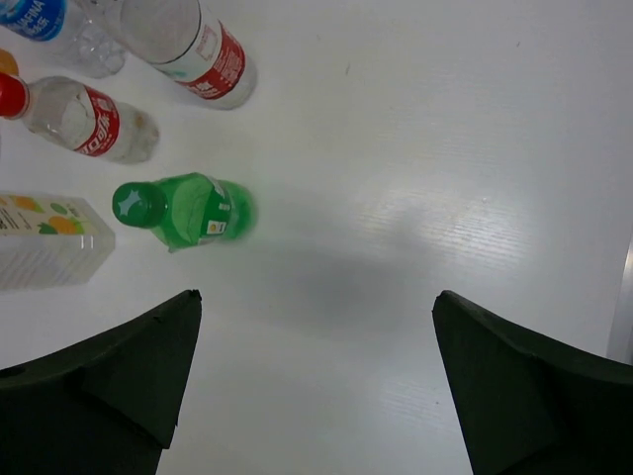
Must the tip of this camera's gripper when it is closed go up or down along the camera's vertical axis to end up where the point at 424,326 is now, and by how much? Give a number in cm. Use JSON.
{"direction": "down", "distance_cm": 5.8}

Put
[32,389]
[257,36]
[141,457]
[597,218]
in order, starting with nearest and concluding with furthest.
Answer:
[32,389] → [141,457] → [597,218] → [257,36]

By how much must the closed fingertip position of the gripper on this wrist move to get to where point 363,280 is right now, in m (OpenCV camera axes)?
(0.041, 0.016, 0.231)

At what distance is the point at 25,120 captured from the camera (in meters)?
0.297

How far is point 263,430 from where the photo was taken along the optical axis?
406mm

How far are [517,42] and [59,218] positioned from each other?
0.463 m

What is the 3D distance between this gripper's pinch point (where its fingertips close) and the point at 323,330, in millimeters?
249

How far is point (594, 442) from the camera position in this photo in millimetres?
64

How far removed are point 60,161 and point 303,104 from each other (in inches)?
11.54

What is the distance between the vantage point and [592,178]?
336 millimetres

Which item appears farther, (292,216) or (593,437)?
(292,216)

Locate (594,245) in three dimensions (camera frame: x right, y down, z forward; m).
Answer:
(0.238, 0.003, 0.338)

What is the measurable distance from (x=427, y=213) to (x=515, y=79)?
14.2 centimetres

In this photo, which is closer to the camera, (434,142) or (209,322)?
(434,142)

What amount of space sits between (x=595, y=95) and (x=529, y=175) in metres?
0.086

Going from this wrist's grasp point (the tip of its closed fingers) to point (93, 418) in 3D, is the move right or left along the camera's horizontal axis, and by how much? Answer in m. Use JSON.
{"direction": "left", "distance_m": 0.044}

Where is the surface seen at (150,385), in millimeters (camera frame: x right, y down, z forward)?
(-46, 38, 104)

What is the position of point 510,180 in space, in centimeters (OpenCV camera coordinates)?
(16.9, -5.6, 35.0)

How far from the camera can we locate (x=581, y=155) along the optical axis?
33.8 cm

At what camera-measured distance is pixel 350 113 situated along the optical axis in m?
0.377

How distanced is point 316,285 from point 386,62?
225 millimetres

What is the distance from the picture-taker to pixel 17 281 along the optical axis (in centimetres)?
36.7

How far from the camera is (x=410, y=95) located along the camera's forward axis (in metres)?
0.365

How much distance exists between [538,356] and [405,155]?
306 millimetres

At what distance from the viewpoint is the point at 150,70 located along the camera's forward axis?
419mm

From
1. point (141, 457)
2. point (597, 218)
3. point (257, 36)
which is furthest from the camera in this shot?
point (257, 36)

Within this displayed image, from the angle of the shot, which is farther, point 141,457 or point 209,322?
point 209,322
